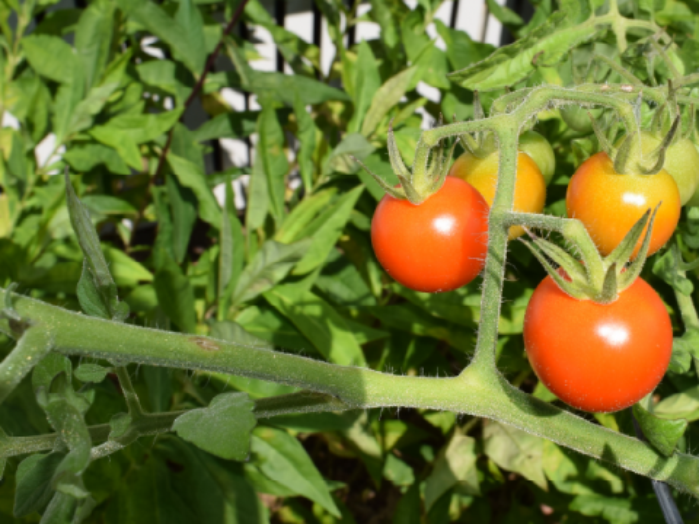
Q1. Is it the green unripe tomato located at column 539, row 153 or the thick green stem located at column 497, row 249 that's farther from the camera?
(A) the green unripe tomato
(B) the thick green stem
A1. A

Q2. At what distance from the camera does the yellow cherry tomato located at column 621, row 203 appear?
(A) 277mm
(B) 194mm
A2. B

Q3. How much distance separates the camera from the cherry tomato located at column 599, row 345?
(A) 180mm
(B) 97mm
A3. A

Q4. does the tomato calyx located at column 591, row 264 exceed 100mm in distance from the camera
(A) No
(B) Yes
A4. B

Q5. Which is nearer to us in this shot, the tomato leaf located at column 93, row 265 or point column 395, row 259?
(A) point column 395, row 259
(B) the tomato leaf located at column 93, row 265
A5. B

